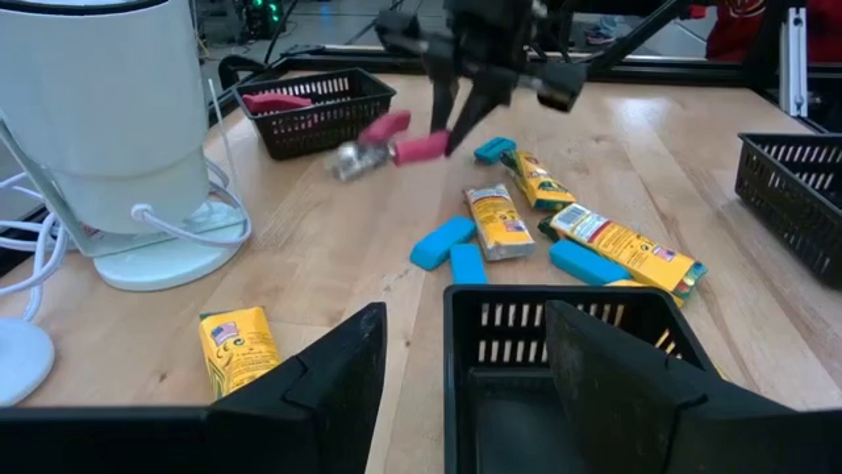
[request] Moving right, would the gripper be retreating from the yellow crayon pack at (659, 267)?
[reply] Nope
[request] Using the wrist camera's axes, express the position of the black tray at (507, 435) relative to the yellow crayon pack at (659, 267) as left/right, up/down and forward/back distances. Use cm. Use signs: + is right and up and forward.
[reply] (-12.1, -8.0, -7.8)
